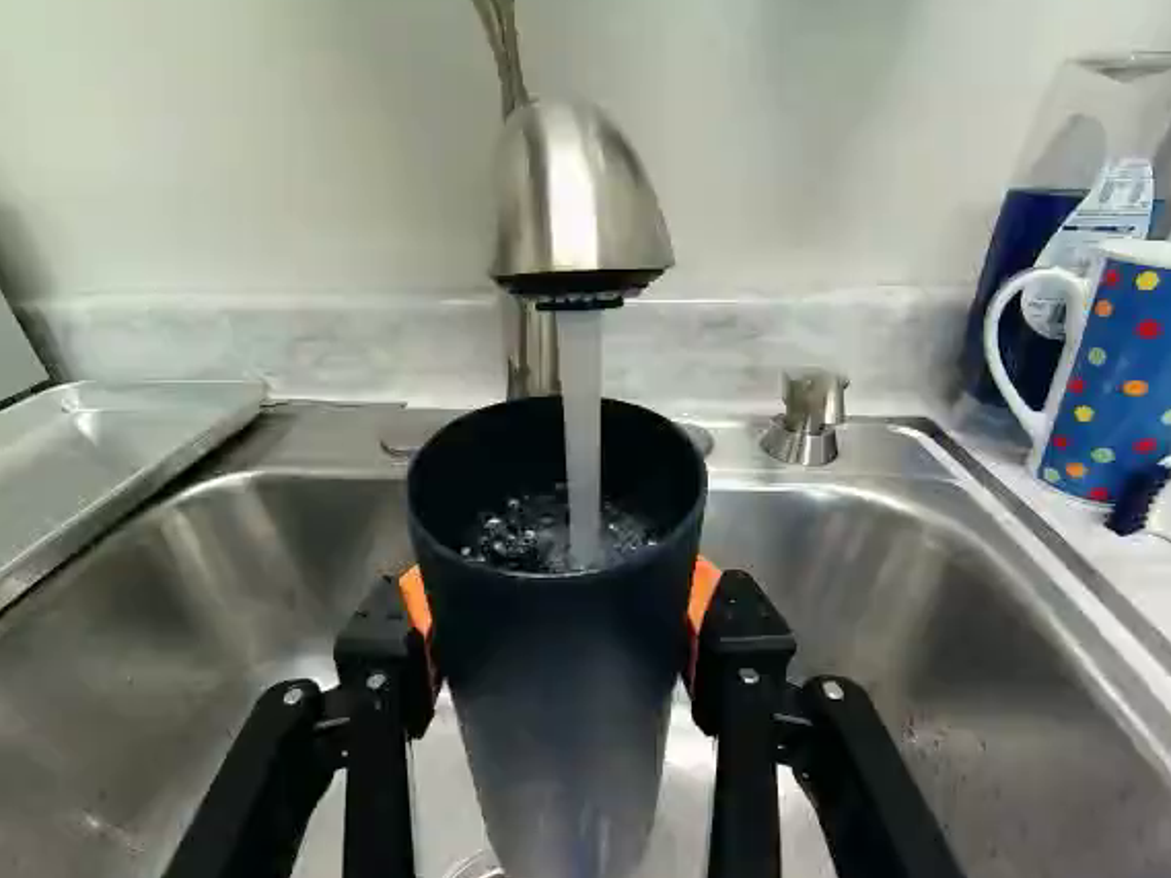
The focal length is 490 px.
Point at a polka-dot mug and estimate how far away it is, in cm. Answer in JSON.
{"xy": [1112, 430], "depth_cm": 27.6}
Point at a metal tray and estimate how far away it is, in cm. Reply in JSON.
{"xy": [1, 498], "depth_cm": 35.2}
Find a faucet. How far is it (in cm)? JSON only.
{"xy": [583, 241], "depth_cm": 11.6}
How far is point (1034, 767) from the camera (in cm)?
22.6
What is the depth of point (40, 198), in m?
0.431
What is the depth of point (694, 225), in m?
0.396
